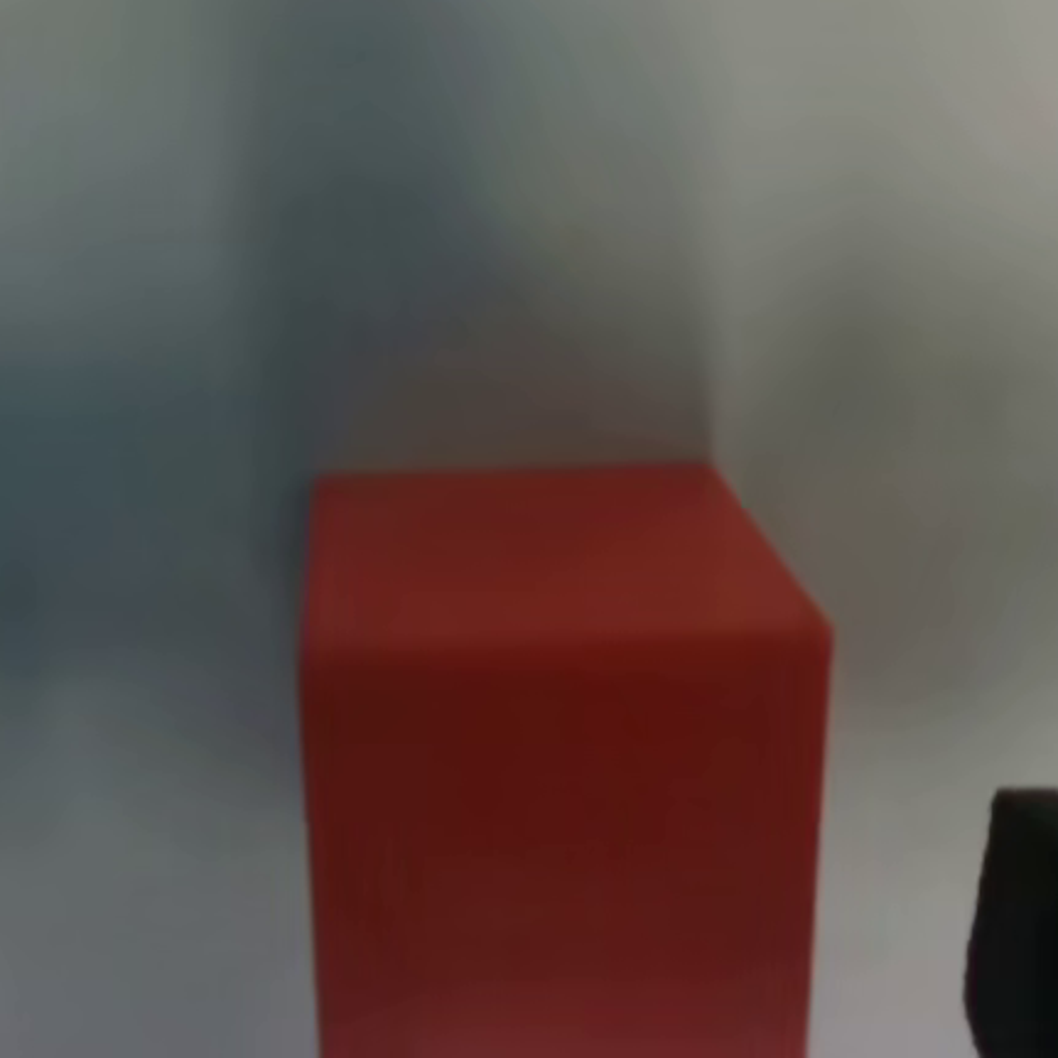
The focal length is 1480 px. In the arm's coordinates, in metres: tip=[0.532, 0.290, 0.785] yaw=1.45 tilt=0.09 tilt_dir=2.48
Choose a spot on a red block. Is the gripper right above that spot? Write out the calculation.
Red block: at (565, 742)
Going straight down, the gripper lands at: (481, 841)
Offset right in the picture ≈ 0.007 m
Offset up in the picture ≈ 0.010 m
Picture right, in the arm's axes = (cos(yaw), sin(yaw)) = (cos(1.45), sin(1.45)) = (0.121, 0.993)
Picture up, in the arm's axes = (-sin(yaw), cos(yaw)) = (-0.993, 0.121)
Move = offset right * picture right + offset up * picture up = 0.007 * (0.121, 0.993) + 0.010 * (-0.993, 0.121) = (-0.009, 0.008) m
New position = tip + move = (0.532, 0.290) + (-0.009, 0.008) = (0.523, 0.298) m
Distance to move = sqrt((-0.009)^2 + 0.008^2) = 0.012 m
Lined up (within 0.02 m)? 0.012 < 0.02, so yes
